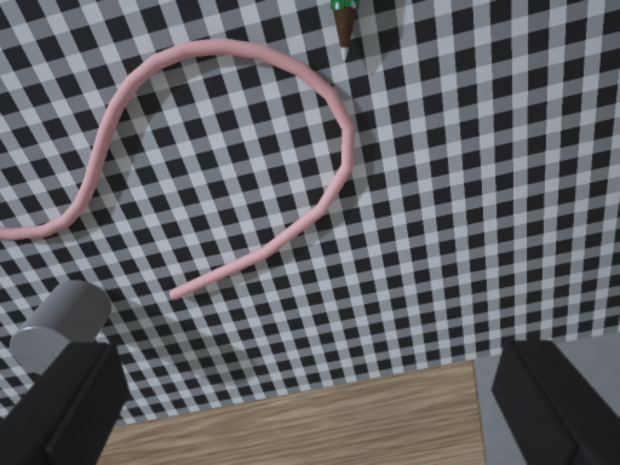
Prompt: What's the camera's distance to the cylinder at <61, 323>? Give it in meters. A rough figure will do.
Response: Roughly 0.18 m.

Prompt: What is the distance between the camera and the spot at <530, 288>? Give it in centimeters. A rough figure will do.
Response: Roughly 22 cm.

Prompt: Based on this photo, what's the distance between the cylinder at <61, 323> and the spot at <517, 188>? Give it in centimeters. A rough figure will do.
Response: Roughly 21 cm.

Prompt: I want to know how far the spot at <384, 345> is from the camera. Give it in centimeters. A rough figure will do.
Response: Roughly 23 cm.

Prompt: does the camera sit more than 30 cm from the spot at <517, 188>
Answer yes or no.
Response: No.

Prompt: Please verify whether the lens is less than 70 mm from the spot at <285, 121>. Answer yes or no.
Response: No.

